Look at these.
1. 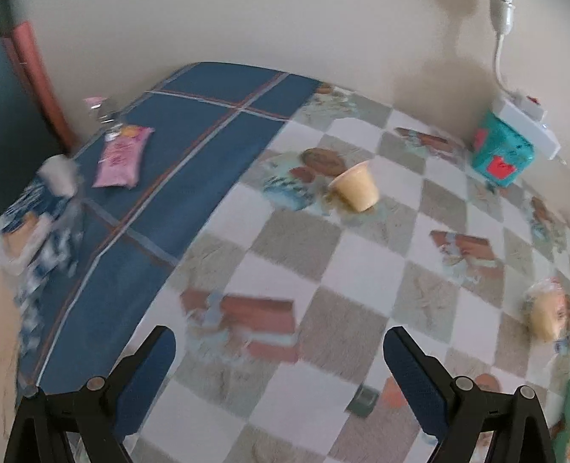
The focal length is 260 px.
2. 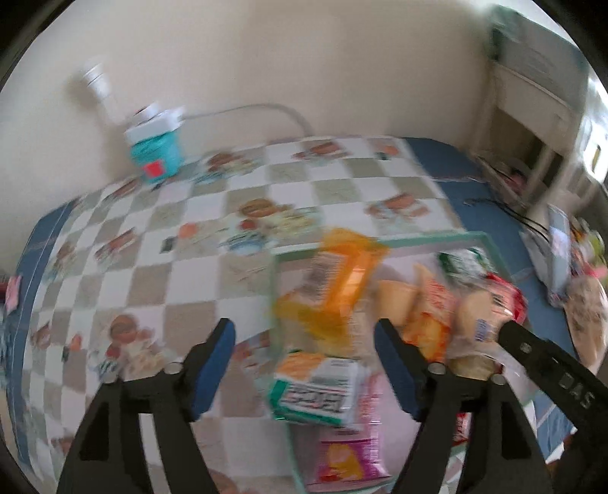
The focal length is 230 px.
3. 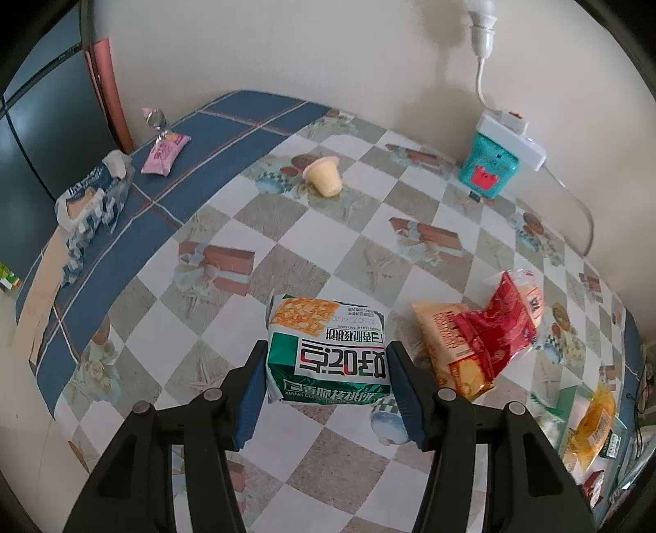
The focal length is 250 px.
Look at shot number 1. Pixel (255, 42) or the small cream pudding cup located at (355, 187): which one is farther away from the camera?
Pixel (255, 42), by depth.
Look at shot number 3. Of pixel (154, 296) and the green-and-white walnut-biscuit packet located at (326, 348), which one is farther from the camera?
Pixel (154, 296).
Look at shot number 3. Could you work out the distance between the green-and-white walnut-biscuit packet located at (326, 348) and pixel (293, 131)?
The distance is about 38.3 centimetres.
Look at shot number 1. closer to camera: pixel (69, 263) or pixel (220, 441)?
That would be pixel (220, 441).
